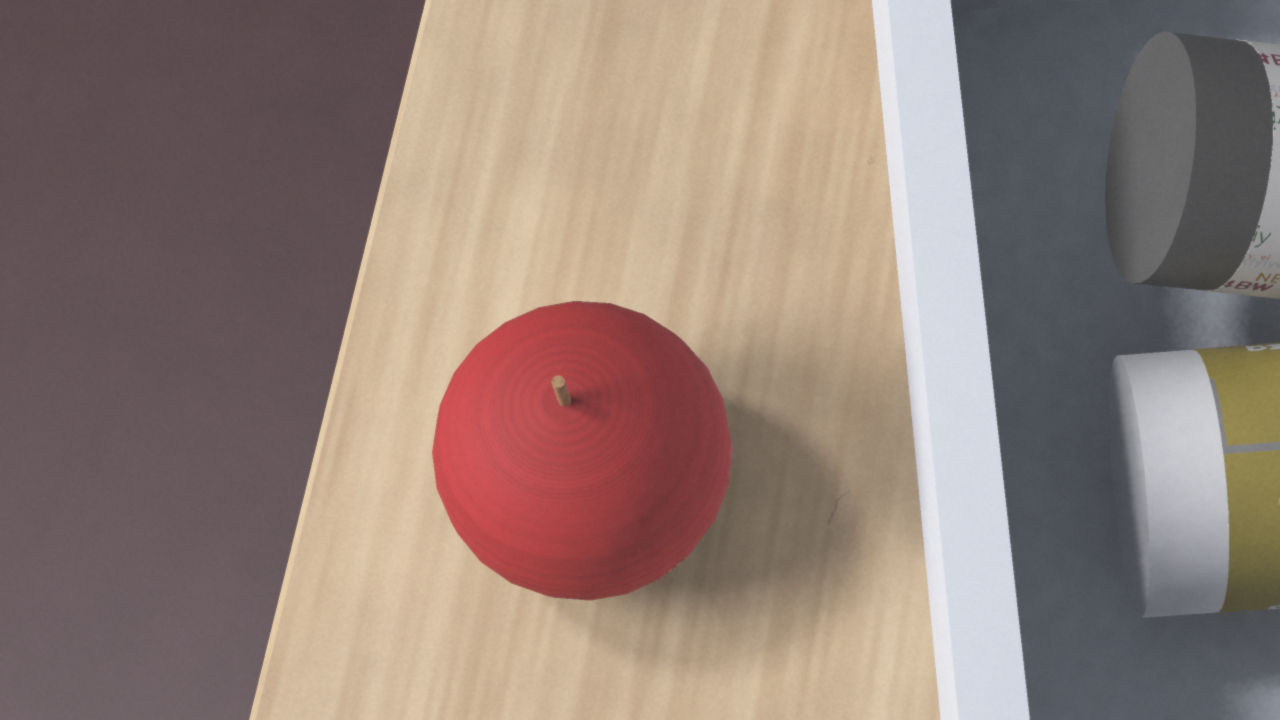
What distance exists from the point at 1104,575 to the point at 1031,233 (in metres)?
0.080

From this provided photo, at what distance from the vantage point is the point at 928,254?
44.6 cm

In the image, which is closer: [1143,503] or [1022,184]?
[1143,503]

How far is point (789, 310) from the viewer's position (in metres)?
0.526

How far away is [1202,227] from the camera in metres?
0.438

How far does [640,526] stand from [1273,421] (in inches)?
4.86

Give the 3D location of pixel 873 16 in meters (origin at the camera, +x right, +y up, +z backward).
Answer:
(0.055, 0.081, -0.553)

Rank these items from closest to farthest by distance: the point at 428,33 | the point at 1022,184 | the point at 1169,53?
the point at 1169,53, the point at 1022,184, the point at 428,33

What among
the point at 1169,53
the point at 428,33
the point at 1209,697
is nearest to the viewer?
the point at 1169,53

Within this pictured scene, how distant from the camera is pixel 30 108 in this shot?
4.855ft

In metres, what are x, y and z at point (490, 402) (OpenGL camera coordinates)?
(-0.030, -0.008, -0.466)

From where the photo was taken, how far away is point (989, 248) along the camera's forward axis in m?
0.524

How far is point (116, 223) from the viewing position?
4.733ft

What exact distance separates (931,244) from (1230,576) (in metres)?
0.086

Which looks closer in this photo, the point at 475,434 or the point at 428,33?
the point at 475,434

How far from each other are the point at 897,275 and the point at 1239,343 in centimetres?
7.6

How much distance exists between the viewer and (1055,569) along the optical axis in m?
0.495

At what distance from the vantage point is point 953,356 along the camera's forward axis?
438mm

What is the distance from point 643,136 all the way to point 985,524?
159 mm

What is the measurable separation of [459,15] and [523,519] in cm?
15.4

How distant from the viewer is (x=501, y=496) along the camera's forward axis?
46.3cm

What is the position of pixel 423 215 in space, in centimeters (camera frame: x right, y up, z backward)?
(-5.0, 3.4, -54.4)

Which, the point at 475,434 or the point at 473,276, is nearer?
the point at 475,434
